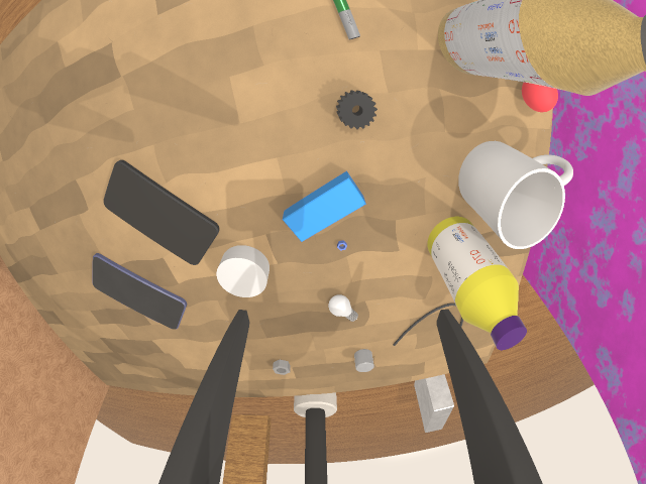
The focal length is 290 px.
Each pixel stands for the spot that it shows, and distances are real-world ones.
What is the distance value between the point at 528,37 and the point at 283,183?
23.9 cm

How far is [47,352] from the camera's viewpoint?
0.40m

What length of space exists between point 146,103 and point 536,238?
1.319 feet

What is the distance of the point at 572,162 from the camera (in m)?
0.41

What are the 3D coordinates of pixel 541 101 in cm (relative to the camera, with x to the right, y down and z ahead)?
(20.6, -13.3, 19.3)

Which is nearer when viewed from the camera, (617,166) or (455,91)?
(455,91)

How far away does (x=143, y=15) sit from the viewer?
0.567 feet

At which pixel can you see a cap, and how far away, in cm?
(243, 271), 30.7 cm

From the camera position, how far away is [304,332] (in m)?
0.40

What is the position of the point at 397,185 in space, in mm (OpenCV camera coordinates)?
(75, -58, 281)

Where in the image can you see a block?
[324, 207]

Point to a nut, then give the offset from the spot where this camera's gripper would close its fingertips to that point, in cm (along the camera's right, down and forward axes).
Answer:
[342,247], offset (1.0, -3.4, 17.2)

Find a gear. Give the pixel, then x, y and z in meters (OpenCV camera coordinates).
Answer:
(362, 113), at (0.033, -0.107, 0.222)

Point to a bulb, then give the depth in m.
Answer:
[342, 308], 0.340 m

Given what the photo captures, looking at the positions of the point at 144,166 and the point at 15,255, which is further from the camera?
the point at 15,255

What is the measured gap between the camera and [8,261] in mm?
328

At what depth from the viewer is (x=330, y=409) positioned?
520 mm

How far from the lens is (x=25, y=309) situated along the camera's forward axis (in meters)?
0.37

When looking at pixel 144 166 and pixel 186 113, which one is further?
pixel 144 166

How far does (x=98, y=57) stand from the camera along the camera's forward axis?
187 mm

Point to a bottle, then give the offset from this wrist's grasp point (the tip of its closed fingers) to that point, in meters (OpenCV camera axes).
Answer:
(477, 280), offset (0.122, -0.007, 0.075)

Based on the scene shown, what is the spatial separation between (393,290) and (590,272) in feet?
1.49

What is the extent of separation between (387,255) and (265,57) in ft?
0.81
